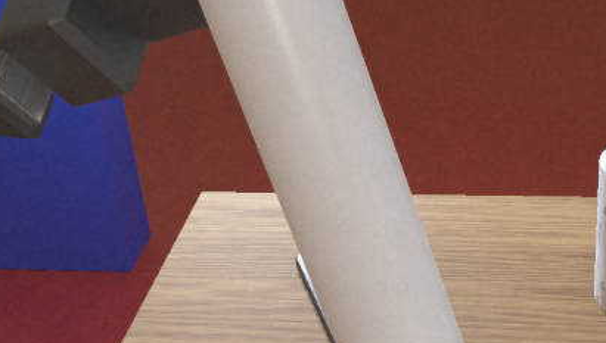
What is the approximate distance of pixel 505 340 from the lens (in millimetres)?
803

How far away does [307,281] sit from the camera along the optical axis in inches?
34.68

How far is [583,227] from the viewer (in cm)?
92.1

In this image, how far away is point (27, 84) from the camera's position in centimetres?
40.4

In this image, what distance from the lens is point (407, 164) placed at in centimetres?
259.4

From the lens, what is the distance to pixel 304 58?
1.051ft

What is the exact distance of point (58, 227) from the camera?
229.0cm

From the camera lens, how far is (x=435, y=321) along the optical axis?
13.80 inches

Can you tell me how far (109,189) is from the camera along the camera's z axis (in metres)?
2.218
